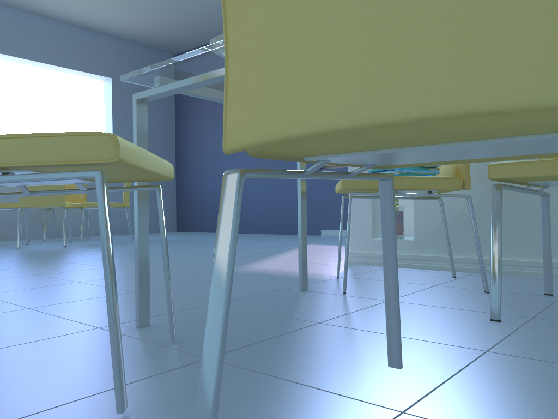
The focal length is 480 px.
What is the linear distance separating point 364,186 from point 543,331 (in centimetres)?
67

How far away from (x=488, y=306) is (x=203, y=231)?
537 cm

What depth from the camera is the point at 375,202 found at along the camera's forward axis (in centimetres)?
237

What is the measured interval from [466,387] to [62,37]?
608 centimetres

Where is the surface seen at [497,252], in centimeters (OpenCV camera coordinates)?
(52, 10, 115)

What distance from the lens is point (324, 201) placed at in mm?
5191

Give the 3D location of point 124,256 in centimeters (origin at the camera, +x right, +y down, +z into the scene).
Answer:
(-98, 30, 307)

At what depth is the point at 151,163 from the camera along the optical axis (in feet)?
2.70

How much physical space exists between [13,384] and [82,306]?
0.66 meters

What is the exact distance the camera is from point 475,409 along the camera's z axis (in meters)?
0.65

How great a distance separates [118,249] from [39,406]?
10.1 ft

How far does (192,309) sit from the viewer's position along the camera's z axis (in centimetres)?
135

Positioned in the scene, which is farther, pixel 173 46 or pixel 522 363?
pixel 173 46

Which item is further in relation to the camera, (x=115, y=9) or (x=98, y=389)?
(x=115, y=9)

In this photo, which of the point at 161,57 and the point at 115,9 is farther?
the point at 161,57

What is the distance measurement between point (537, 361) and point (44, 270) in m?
2.19

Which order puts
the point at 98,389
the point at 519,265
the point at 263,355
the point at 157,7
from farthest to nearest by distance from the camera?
1. the point at 157,7
2. the point at 519,265
3. the point at 263,355
4. the point at 98,389

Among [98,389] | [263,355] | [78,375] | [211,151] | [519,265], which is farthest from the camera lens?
[211,151]

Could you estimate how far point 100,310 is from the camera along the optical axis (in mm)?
1360

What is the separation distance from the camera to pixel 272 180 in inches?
223

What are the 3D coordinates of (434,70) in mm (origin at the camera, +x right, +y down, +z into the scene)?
(109, -97, 339)

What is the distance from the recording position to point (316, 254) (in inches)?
117

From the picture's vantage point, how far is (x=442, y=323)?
1.14 m
